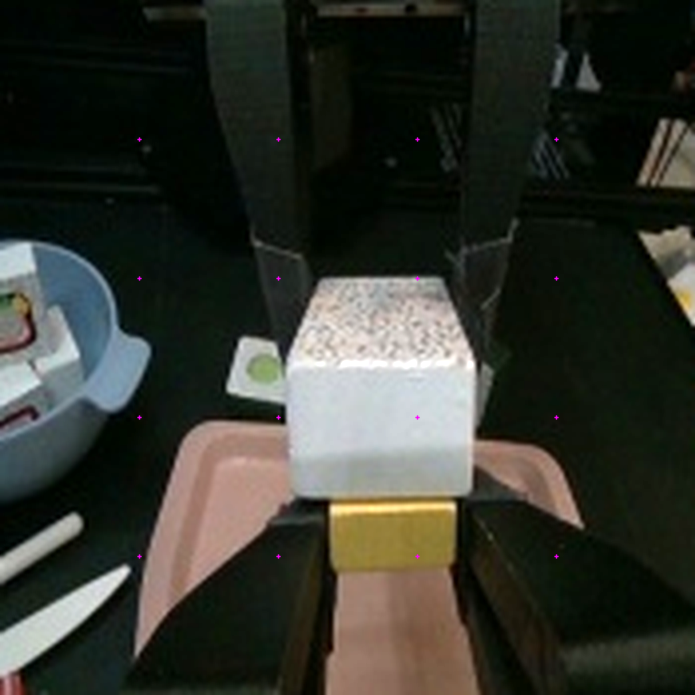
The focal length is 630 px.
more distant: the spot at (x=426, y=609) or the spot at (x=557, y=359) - The spot at (x=557, y=359).
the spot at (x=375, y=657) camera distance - 0.30 m.
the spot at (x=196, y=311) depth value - 0.44 m.
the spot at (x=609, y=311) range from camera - 0.49 m.
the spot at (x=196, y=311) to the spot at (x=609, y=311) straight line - 0.32 m.
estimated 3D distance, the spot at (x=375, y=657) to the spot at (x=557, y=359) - 0.23 m.
